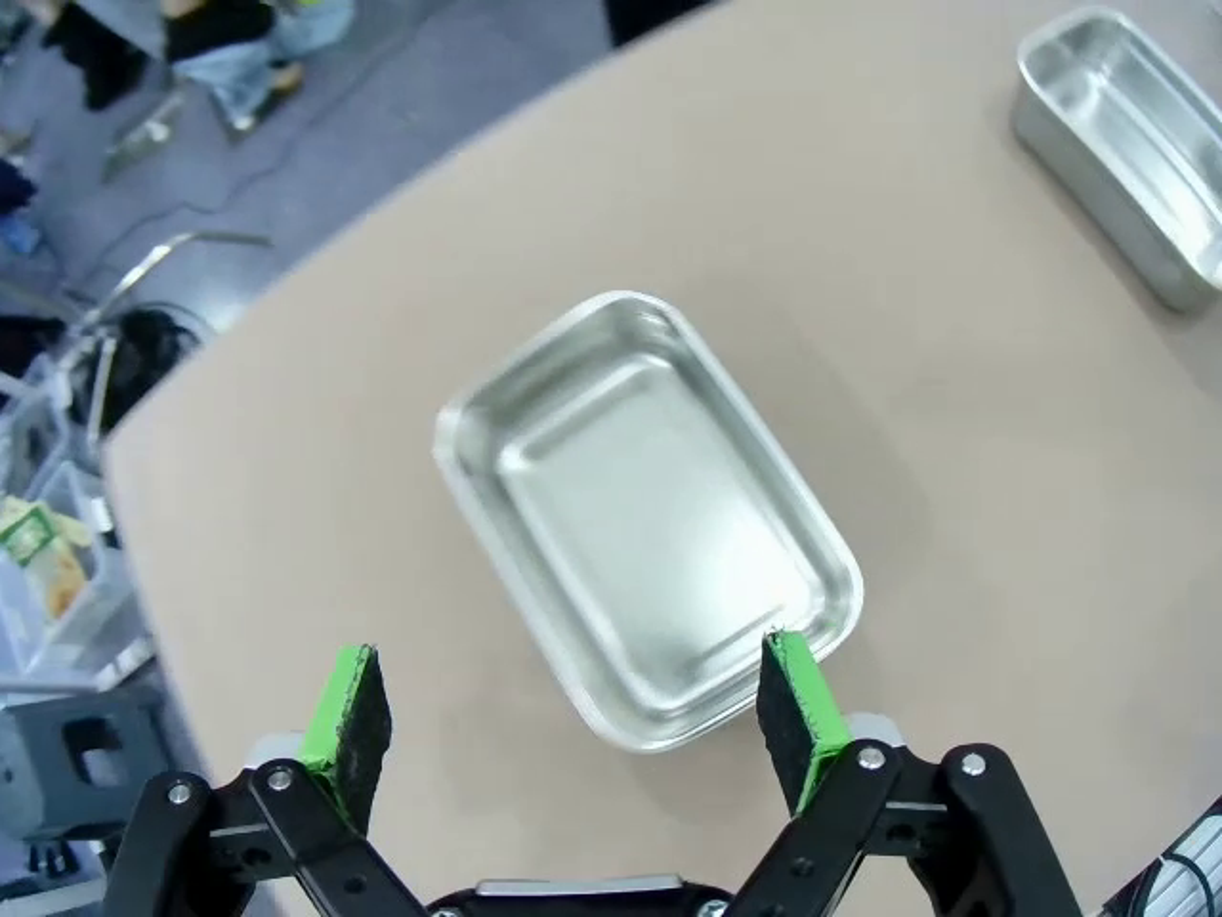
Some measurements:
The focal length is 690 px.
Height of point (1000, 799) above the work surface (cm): 24.5
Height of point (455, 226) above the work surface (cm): 0.0
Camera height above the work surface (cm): 34.5
